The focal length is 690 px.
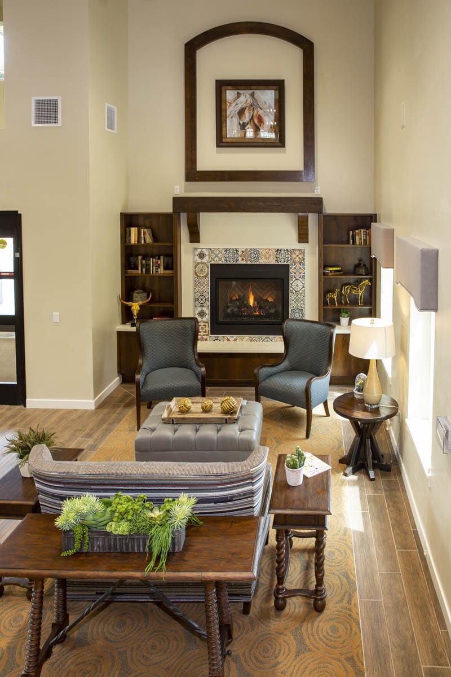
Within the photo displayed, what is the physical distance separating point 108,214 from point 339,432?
3705mm

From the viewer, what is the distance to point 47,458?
11.8ft

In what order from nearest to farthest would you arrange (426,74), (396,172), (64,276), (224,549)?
(224,549) → (426,74) → (396,172) → (64,276)

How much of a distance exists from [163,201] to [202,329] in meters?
1.71

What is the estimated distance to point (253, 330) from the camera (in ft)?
29.1

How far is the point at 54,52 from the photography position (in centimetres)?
734

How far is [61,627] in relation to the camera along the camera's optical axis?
145 inches

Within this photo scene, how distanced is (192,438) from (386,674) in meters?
2.58

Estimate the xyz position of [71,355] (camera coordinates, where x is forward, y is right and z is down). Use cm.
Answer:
(776, -173, 19)

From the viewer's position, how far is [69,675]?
11.1ft

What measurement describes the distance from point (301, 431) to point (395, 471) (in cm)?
126

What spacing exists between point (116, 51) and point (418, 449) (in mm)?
5996

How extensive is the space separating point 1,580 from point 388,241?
4221 mm

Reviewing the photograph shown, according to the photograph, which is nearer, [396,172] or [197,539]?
[197,539]

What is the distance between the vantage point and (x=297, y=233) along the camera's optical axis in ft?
28.4

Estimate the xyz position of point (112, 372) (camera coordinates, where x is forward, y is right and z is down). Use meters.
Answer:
(8.55, -1.40, 0.42)

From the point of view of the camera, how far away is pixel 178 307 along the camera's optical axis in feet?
28.8

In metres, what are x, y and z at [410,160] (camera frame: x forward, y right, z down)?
(5.30, 1.41, -1.36)

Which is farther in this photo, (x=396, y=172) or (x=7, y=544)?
(x=396, y=172)

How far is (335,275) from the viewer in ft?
28.0

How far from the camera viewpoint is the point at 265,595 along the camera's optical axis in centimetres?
405

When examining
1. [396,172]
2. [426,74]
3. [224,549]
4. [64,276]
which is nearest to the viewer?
[224,549]

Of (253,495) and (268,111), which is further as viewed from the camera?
(268,111)
